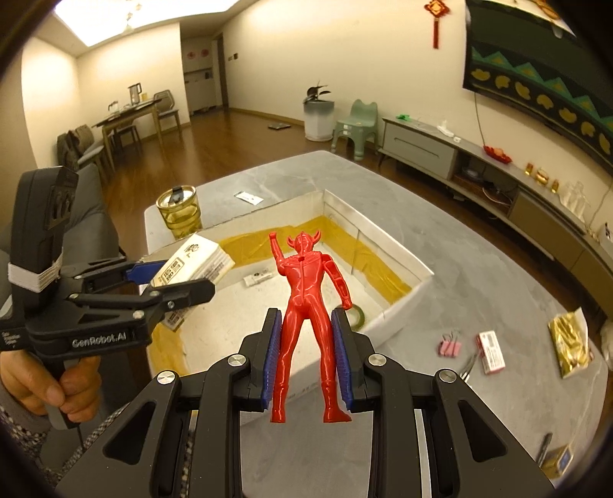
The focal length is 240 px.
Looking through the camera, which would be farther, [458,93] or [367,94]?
[367,94]

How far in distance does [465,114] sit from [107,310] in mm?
2011

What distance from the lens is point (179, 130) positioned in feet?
11.26

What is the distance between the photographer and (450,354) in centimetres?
27.5

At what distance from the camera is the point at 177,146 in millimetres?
2722

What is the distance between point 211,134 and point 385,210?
3.33m

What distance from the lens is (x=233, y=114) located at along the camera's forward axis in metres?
4.08

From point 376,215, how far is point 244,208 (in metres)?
0.32

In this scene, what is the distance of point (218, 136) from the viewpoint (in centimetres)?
284.5

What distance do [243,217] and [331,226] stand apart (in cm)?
15.0

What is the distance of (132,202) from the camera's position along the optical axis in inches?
64.98

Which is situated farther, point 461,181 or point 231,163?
point 231,163

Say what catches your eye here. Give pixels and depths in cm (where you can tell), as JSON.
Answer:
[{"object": "tape roll", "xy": [356, 316], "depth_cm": 33.1}, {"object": "gold foil packet", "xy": [571, 343]}, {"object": "grey table", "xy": [479, 268], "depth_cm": 40.1}]

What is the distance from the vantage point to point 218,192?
634 mm

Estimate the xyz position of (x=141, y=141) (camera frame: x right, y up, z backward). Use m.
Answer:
(-3.087, 2.143, -3.360)

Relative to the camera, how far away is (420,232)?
1.602ft

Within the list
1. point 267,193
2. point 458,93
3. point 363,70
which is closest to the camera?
point 267,193

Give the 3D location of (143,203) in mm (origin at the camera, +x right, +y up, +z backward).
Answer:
(-1331, 418, -1615)
